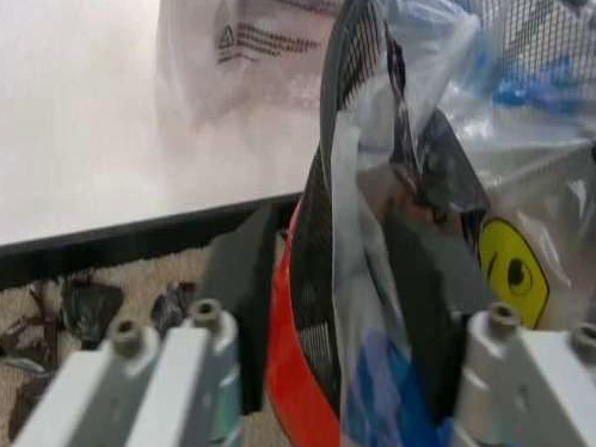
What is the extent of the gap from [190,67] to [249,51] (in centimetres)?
7.1

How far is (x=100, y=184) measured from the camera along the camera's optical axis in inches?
16.50

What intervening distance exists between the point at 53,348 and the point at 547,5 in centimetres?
48.5

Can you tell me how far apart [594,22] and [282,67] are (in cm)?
25.6

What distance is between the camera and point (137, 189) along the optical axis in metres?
0.44

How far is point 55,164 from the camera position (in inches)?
15.11

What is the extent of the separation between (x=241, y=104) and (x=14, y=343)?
1.005 ft

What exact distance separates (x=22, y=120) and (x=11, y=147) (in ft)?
0.08

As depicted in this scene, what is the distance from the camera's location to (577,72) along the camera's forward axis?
226 mm

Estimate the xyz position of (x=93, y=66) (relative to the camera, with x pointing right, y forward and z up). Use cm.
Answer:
(-18.2, 34.8, 10.5)

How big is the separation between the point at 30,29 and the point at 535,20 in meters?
0.36

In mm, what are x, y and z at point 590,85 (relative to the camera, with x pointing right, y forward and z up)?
(171, 225, 60)

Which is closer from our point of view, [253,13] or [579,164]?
[579,164]

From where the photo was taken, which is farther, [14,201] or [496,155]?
[14,201]

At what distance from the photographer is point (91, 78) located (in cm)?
35.2

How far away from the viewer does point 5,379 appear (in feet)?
1.27

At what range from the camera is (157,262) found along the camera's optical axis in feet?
1.64

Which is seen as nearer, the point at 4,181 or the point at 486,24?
the point at 486,24

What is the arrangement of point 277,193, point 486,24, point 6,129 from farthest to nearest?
point 277,193 → point 6,129 → point 486,24

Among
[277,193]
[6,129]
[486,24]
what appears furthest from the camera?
[277,193]

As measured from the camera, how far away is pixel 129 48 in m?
0.35

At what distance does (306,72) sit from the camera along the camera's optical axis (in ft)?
1.32

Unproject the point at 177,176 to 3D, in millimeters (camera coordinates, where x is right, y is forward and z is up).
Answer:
(-141, 458, 41)
